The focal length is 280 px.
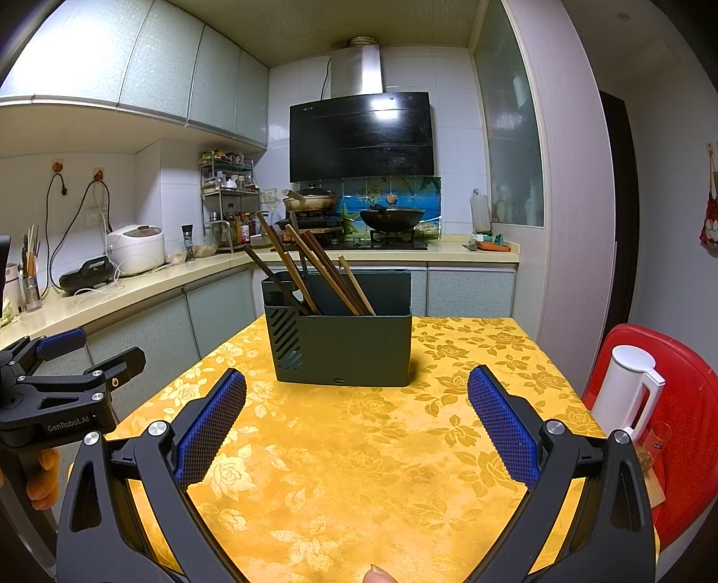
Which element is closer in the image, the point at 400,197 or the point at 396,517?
the point at 396,517

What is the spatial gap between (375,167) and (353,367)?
1309 mm

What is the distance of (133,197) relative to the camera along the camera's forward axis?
3.505 ft

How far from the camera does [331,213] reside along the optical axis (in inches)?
55.80

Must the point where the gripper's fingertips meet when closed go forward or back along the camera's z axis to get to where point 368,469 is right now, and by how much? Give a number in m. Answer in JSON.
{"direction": "forward", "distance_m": 0.115}

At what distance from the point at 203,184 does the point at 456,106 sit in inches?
61.25

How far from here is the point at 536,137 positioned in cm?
67.8

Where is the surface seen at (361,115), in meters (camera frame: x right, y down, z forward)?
(0.027, -1.016, 1.339)

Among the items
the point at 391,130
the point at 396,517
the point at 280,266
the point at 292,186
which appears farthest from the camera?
the point at 292,186

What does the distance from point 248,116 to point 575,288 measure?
6.184 feet

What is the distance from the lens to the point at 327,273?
346mm

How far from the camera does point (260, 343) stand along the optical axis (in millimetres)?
555

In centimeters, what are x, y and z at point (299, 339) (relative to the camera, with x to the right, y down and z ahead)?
(-8.2, 6.5, 38.8)

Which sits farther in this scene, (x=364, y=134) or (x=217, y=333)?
(x=364, y=134)

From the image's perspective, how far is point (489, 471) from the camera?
0.716 feet

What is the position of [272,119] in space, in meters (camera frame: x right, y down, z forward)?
(-0.578, -1.206, 1.561)

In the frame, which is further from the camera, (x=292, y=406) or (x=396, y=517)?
(x=292, y=406)

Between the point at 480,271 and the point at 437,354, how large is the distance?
2.267ft

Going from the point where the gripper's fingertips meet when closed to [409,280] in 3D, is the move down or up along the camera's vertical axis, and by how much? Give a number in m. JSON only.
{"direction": "up", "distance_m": 0.057}

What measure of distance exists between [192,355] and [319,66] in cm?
187.5

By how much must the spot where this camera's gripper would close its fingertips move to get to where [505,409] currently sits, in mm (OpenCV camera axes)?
(47, 0, -55)

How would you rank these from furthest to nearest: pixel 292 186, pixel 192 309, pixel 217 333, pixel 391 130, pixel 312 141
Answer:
1. pixel 292 186
2. pixel 312 141
3. pixel 391 130
4. pixel 217 333
5. pixel 192 309

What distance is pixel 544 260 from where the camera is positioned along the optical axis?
74.6 cm

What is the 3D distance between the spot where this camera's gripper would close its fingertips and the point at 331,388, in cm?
28.8

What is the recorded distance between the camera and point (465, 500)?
0.190 meters

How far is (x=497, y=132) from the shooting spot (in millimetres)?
1108

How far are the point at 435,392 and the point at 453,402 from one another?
33 mm
